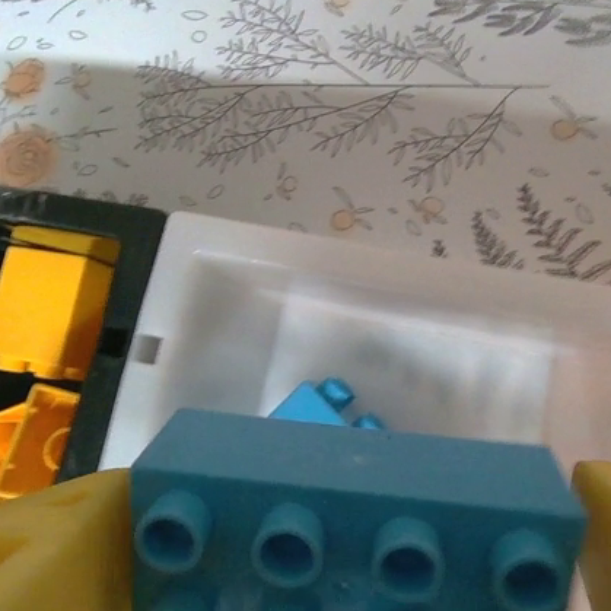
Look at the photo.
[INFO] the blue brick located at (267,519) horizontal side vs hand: left
